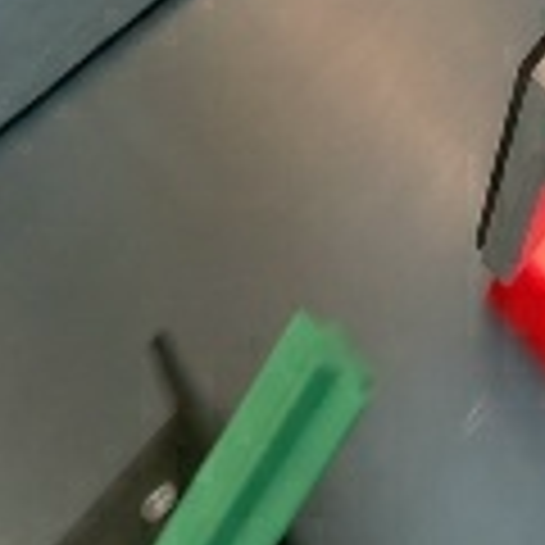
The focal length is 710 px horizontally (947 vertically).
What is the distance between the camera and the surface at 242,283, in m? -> About 0.379 metres.
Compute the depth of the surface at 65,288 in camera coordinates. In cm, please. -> Roughly 38.1 centimetres from the viewpoint.
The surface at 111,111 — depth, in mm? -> Close to 417 millimetres.
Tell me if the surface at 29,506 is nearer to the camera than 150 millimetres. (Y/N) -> N.
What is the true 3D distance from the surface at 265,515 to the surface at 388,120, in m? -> They're about 0.214 metres apart.
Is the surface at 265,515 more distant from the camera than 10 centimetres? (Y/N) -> Y.
